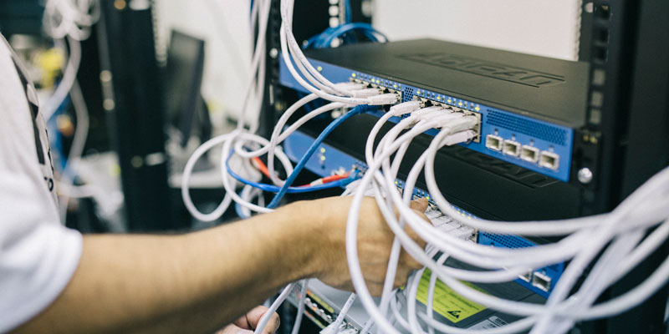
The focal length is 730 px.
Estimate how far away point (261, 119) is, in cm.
93.7
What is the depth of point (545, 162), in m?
0.587
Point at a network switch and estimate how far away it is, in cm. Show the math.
Position in the image: (477, 90)
Edges: (282, 63), (583, 123)
Size in the image = √((583 − 282)² + (123 − 63)²) = 307 px
True size ≈ 29.2 cm
Distance from the camera = focal length × true size / size in the image = 730 × 29.2 / 307 = 69.4 cm
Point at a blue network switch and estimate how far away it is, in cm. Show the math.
Position in the image: (346, 164)
Edges: (286, 139), (557, 279)
Size in the image = √((557 − 286)² + (279 − 139)²) = 305 px
True size ≈ 33.9 cm
Distance from the camera = focal length × true size / size in the image = 730 × 33.9 / 305 = 81.1 cm
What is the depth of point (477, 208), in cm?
67.2
